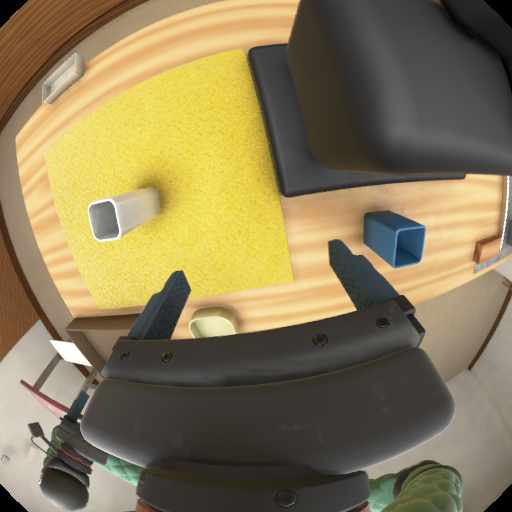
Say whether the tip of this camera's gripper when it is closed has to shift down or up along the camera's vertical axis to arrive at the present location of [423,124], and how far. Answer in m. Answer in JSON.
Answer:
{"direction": "up", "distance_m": 0.085}

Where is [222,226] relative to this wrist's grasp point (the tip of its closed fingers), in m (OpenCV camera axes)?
(-0.052, -0.055, 0.168)

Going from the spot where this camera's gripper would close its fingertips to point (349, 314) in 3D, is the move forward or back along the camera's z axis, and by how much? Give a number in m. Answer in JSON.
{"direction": "back", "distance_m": 0.092}

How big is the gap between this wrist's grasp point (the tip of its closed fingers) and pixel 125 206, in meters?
0.176

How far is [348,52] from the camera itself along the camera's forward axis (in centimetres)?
7.2

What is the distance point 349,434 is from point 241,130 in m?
0.323

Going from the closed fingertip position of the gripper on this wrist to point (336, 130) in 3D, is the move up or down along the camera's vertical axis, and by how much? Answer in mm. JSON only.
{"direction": "up", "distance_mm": 103}

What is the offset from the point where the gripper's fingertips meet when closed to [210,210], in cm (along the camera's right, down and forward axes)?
(-7.0, -7.9, 15.8)

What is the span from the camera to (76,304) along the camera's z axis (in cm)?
40.9

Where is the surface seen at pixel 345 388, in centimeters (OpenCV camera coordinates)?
(2.1, 3.1, 3.9)

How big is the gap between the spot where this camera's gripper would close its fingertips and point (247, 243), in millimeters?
182

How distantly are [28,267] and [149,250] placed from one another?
2398 millimetres

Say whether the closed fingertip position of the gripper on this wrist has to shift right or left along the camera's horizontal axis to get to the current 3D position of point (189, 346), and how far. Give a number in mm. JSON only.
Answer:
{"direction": "left", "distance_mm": 22}

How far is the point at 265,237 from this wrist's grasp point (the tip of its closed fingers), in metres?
0.180

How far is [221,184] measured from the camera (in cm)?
29.4

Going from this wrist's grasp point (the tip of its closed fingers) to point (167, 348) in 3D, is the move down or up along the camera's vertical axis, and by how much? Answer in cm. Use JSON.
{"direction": "down", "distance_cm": 2.4}

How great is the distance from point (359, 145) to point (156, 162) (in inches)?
11.45

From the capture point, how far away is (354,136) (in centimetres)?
10.8

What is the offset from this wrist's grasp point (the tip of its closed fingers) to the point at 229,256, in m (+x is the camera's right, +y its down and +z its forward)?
(-0.044, -0.008, 0.189)

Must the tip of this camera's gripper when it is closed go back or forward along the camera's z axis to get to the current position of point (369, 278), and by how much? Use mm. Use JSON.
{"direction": "back", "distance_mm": 60}
